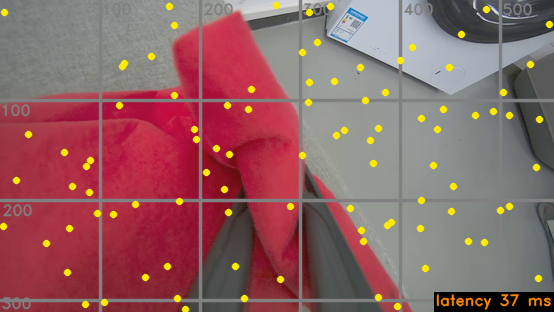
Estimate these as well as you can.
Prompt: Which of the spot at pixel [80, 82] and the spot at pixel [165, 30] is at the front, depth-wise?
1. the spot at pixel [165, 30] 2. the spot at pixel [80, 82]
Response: 2

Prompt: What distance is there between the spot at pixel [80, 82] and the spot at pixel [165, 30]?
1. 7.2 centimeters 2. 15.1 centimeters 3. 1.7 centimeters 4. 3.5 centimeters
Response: 1

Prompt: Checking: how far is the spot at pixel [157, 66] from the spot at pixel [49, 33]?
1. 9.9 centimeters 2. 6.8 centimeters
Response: 2

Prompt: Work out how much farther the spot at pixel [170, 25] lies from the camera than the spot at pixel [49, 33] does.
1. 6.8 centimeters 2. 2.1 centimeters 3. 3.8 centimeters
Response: 3

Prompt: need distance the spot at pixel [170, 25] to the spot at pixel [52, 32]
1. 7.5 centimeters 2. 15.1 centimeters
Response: 1

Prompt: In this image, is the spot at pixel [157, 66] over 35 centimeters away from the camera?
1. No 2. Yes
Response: 1

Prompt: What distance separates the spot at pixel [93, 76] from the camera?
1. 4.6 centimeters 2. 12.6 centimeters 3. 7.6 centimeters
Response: 2

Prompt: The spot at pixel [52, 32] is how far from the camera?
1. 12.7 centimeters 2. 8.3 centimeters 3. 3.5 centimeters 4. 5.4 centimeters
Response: 1

